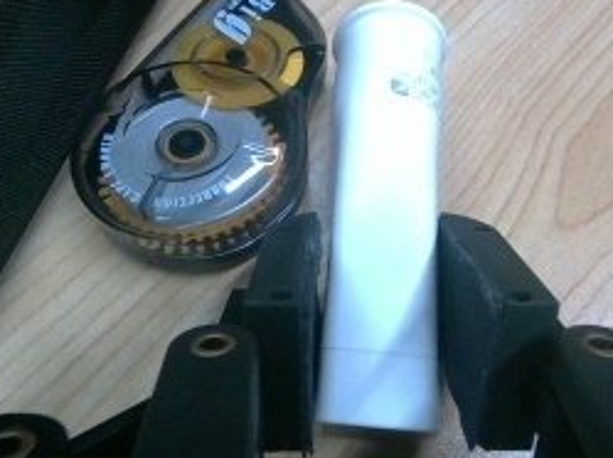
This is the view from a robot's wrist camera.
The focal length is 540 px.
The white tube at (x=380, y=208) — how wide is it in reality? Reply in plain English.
I'd estimate 1.8 centimetres.
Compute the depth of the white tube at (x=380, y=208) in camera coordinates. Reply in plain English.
It's about 8.8 centimetres away.
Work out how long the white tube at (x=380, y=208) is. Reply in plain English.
around 7.6 centimetres
